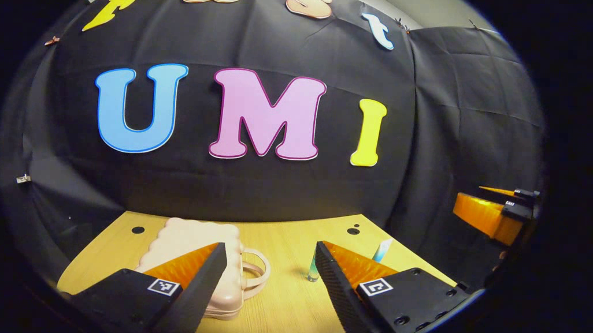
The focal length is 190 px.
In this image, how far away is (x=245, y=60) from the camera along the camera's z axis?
458mm

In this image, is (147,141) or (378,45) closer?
(147,141)

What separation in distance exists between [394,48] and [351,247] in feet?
3.213

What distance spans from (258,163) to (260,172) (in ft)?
0.132

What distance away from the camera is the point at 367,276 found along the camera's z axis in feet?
0.285

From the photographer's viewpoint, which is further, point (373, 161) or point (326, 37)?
point (373, 161)

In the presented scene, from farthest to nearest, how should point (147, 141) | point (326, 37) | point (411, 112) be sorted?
1. point (411, 112)
2. point (326, 37)
3. point (147, 141)

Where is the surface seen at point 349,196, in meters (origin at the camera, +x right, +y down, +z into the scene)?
(0.232, 0.147, 0.766)

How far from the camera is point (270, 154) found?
58.6 centimetres

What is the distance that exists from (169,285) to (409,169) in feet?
3.300

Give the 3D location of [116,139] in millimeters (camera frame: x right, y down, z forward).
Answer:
(-558, -89, 367)

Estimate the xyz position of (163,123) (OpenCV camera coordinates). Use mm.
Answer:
(-385, -143, 424)

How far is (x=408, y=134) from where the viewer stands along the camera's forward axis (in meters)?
0.762

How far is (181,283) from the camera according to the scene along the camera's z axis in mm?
69

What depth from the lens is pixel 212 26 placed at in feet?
1.234

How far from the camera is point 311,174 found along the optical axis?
662 millimetres

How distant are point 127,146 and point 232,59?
0.456m

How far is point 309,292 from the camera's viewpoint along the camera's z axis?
14.92 inches

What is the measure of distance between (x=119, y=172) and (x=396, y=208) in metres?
1.284

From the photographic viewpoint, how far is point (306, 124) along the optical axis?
589 mm

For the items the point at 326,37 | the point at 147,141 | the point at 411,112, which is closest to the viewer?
the point at 147,141

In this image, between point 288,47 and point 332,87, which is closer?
point 288,47

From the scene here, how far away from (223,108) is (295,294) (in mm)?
624
